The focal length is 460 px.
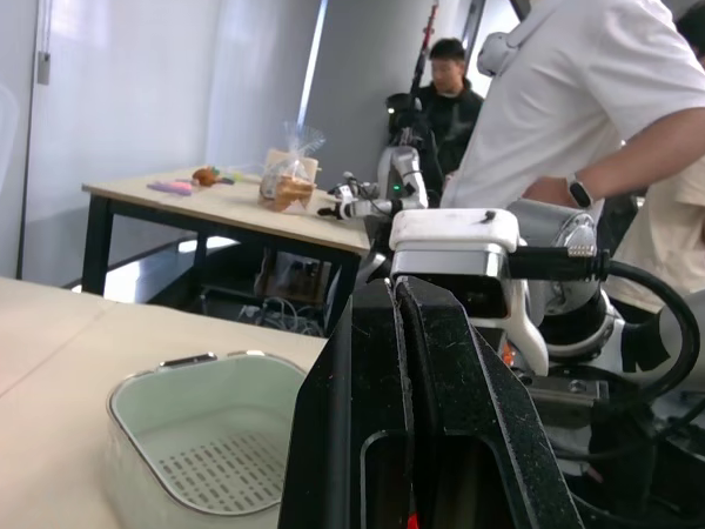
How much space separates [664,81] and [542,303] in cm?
72.0

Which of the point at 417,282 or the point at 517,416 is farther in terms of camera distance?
the point at 417,282

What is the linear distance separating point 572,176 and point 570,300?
1.992ft

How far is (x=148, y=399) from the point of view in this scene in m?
0.344

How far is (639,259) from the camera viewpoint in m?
1.144

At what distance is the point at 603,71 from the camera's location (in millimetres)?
800

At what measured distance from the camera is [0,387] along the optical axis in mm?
408

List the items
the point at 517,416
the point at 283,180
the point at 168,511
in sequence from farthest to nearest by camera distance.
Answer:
the point at 283,180 > the point at 168,511 > the point at 517,416

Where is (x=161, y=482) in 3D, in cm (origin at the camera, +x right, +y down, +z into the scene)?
(-10.3, 11.7, 24.8)

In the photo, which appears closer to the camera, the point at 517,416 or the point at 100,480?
the point at 517,416

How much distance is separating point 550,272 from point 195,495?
11.07 inches

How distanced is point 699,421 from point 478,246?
21.8 cm

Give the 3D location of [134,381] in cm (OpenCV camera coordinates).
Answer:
(-15.4, 8.3, 32.5)

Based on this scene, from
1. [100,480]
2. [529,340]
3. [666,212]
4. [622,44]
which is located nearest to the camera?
[529,340]

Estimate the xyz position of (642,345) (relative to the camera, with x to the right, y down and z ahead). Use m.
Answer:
(0.190, 0.053, 0.301)

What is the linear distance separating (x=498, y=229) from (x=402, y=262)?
0.113 ft

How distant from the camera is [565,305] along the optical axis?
0.285 meters

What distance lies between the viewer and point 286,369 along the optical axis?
1.352ft

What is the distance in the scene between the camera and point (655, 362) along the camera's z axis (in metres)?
0.297

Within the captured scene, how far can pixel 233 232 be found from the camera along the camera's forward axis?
122.7 cm

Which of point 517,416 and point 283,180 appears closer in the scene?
point 517,416

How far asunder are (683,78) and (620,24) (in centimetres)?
14.0

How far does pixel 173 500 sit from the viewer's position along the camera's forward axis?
241 millimetres
